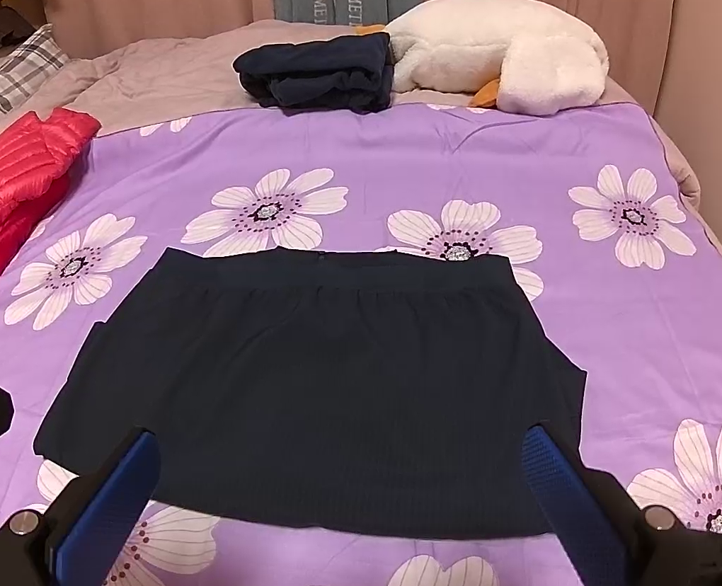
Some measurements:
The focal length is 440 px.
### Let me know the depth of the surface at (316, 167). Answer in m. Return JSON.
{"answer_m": 0.757}

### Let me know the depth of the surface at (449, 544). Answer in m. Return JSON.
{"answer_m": 0.316}

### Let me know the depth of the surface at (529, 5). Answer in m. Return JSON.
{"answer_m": 0.709}

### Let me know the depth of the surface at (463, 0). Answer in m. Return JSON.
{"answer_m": 0.766}

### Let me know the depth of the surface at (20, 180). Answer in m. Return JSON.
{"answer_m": 0.638}

